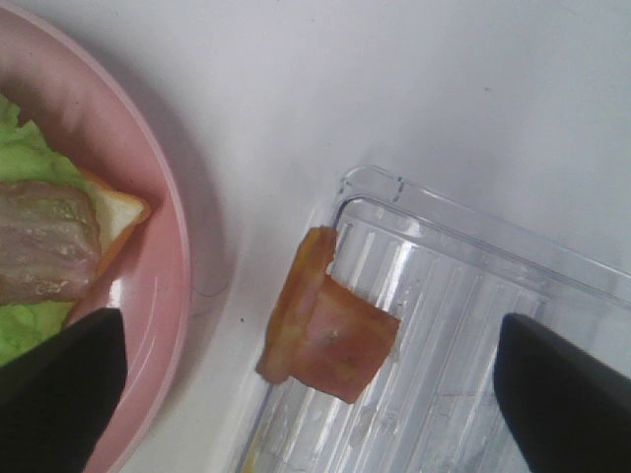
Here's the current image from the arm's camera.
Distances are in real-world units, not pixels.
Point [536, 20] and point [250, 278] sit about 17.6 centimetres from each other.
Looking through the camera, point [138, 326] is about 19.9 centimetres away.
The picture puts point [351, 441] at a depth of 21.9 centimetres.
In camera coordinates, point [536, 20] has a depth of 22.9 centimetres.
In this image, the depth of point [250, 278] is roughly 21.3 centimetres.
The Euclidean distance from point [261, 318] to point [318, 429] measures 5.5 centimetres.
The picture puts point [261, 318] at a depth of 21.4 centimetres.
